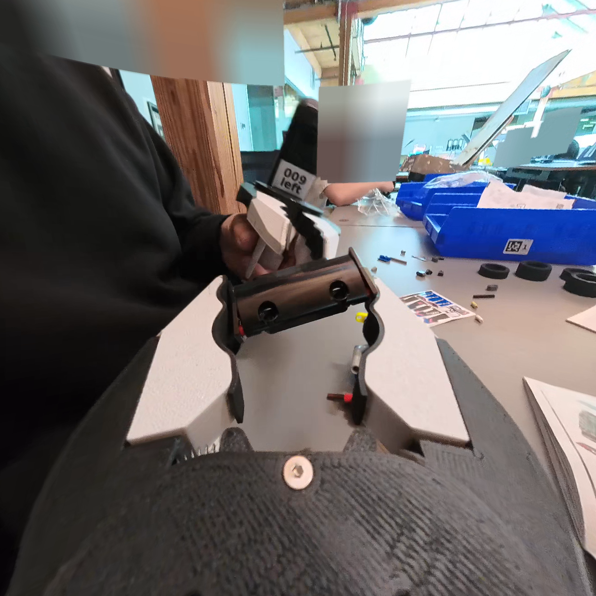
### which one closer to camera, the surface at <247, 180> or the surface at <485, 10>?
the surface at <247, 180>

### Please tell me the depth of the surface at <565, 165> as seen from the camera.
95.9 inches

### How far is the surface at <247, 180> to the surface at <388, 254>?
52.6 inches

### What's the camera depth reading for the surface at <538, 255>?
19.1 inches

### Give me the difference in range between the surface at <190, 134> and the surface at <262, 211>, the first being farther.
23.1 inches

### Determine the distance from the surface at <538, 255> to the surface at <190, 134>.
36.4 inches

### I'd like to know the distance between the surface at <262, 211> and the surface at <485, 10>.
264.0 inches

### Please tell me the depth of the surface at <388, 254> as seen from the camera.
21.9 inches

